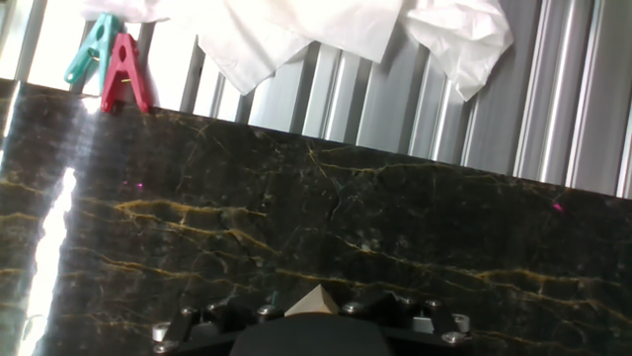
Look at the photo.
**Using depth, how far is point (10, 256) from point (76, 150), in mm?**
86mm

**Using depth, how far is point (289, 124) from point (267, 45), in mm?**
58mm

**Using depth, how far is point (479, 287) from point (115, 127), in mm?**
282mm

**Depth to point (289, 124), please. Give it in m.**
0.323m

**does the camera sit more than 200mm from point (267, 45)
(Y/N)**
Y

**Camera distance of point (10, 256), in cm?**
31.0cm

